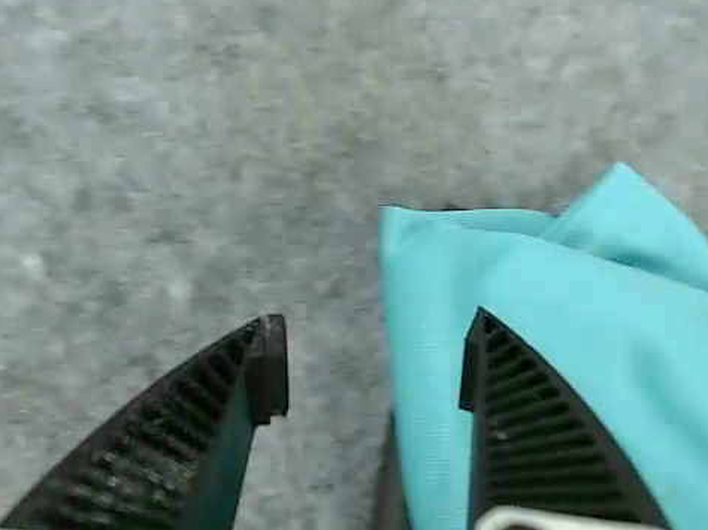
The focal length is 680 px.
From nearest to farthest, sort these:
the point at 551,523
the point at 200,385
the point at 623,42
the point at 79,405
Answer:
the point at 551,523
the point at 200,385
the point at 79,405
the point at 623,42

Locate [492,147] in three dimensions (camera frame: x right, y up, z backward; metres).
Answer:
(0.045, 0.039, -0.226)

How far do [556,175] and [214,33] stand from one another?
12.4cm

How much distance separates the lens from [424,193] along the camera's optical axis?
215 millimetres

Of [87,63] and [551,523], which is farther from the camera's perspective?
[87,63]

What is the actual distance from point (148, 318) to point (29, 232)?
3.8cm

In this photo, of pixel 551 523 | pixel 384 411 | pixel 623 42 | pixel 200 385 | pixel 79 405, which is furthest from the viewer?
pixel 623 42

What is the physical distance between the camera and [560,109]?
9.34 inches

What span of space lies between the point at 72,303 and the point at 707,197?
0.228 m

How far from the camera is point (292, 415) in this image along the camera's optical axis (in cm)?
19.8

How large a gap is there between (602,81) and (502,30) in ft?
0.144

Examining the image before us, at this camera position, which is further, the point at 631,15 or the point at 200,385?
the point at 631,15

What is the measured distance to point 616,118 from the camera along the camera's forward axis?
0.247 meters

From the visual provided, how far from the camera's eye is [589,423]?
9.9 cm

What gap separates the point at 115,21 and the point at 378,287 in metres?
0.107

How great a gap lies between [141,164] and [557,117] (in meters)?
0.142

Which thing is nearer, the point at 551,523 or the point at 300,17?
the point at 551,523

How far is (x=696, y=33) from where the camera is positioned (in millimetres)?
263

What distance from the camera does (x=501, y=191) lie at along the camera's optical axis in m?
0.227

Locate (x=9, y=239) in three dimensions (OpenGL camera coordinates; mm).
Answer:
(-87, 6, -167)

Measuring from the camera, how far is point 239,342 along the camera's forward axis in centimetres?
12.0

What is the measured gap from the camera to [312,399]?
7.88 inches

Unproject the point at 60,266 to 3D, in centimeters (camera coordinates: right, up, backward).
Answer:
(-7.6, 0.0, -17.2)
